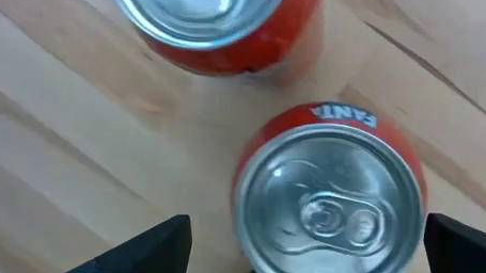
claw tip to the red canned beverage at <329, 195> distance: 18 mm
